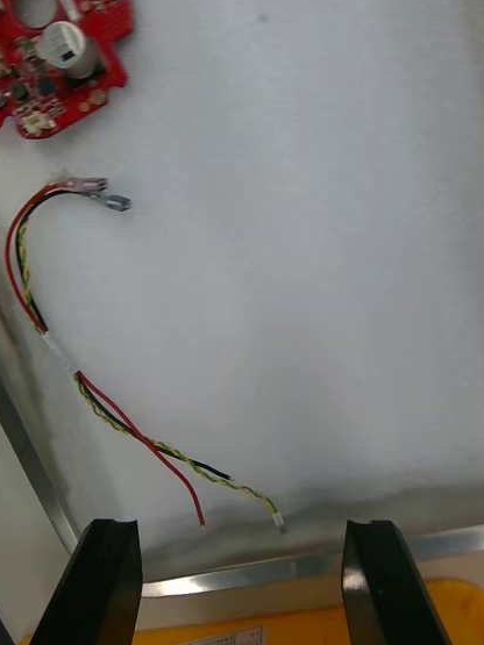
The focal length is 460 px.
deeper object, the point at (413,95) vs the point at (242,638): the point at (242,638)
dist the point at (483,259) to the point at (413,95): 6.9 centimetres
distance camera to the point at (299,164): 18.2 centimetres
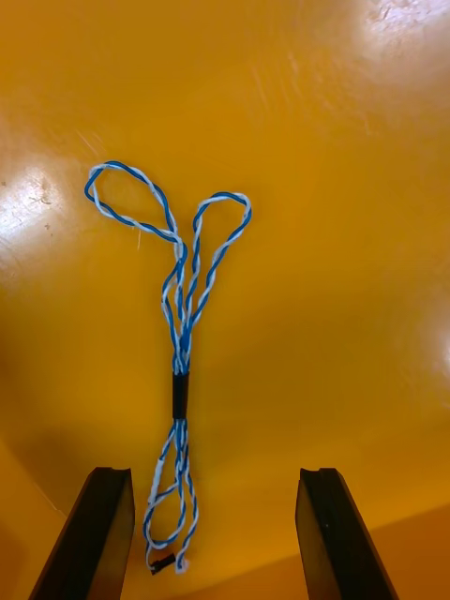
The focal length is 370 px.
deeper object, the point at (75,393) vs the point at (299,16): the point at (75,393)
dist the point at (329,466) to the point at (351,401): 3.2 centimetres
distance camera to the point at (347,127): 10.9 centimetres
